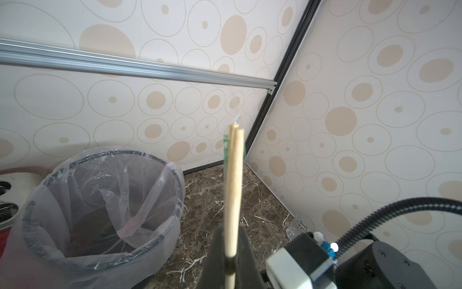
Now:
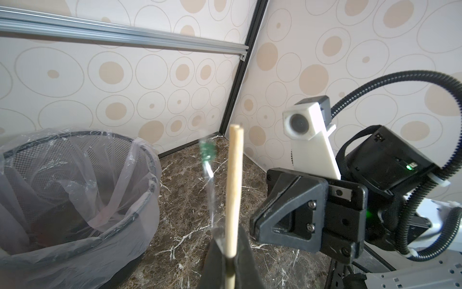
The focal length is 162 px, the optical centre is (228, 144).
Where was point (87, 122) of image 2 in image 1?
[128, 138]
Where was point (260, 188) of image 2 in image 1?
[276, 222]
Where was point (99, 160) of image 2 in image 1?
[134, 176]
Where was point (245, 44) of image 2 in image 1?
[274, 80]
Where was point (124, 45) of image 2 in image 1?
[170, 79]
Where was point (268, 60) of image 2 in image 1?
[295, 96]
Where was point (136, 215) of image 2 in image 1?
[162, 237]
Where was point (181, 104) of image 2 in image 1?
[208, 128]
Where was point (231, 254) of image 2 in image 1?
on the gripper
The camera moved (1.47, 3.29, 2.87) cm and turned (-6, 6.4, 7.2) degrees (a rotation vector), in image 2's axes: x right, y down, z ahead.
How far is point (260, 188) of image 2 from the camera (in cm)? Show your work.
Same point in image 1: (276, 222)
Lens distortion: small, but non-square pixels can throw off triangulation
Estimated depth ≈ 72.6 cm
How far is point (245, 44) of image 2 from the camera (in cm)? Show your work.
Same point in image 1: (274, 80)
Lens distortion: small, but non-square pixels can throw off triangulation
Estimated depth ≈ 73.1 cm
